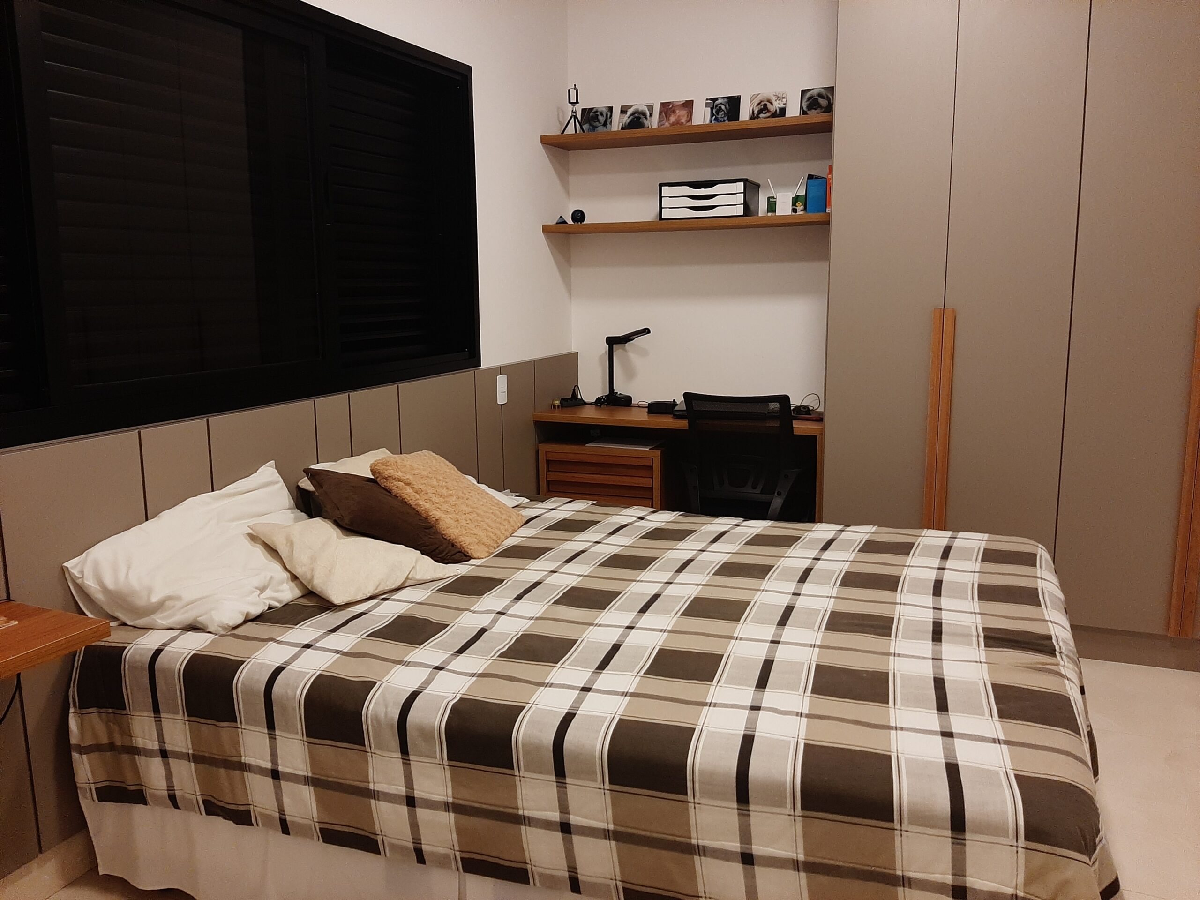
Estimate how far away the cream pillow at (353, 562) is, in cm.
238.4
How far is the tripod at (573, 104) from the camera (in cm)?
400.2
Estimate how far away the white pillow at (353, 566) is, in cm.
238.4
